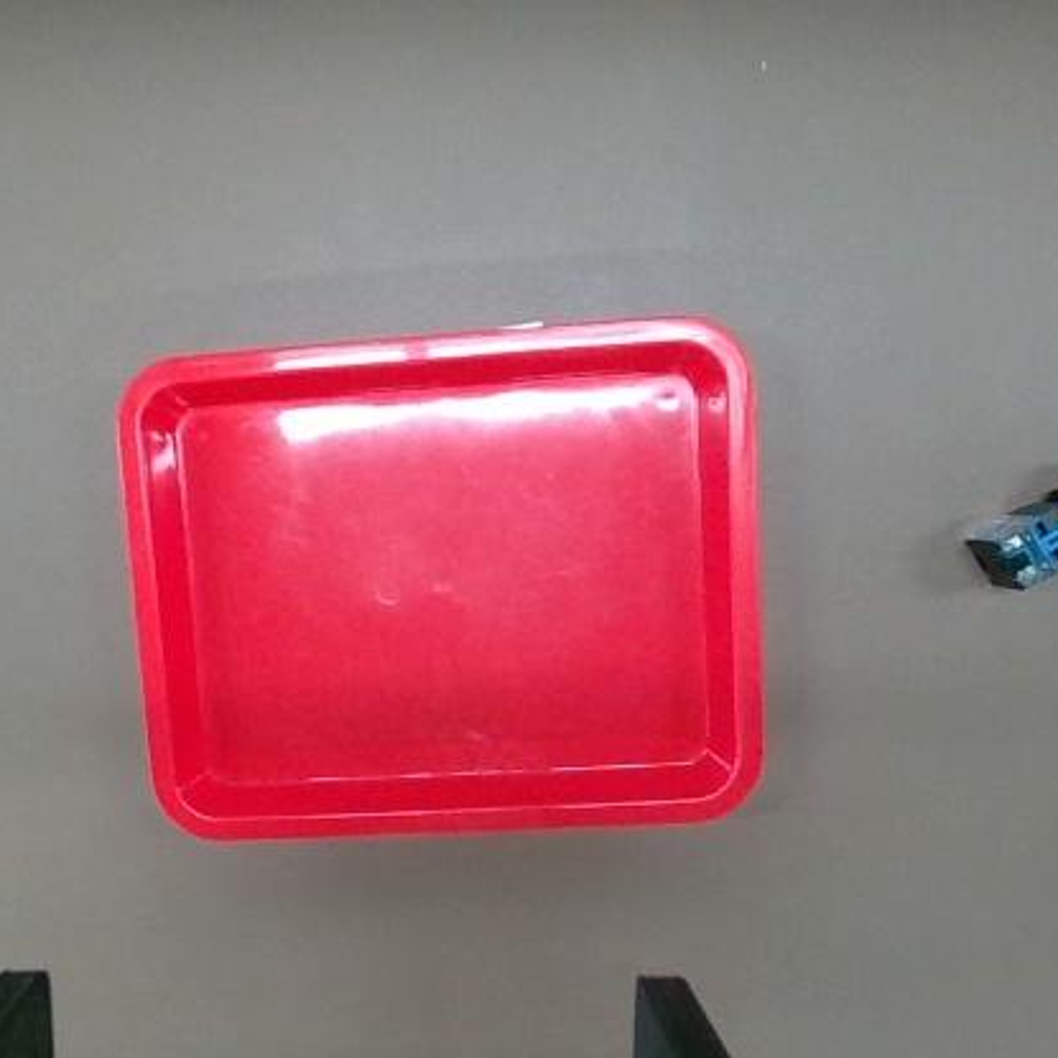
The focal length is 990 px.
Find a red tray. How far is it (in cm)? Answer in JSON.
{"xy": [447, 567], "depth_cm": 54.7}
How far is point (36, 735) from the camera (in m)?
0.581
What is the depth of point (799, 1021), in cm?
56.6
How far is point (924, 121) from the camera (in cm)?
49.6
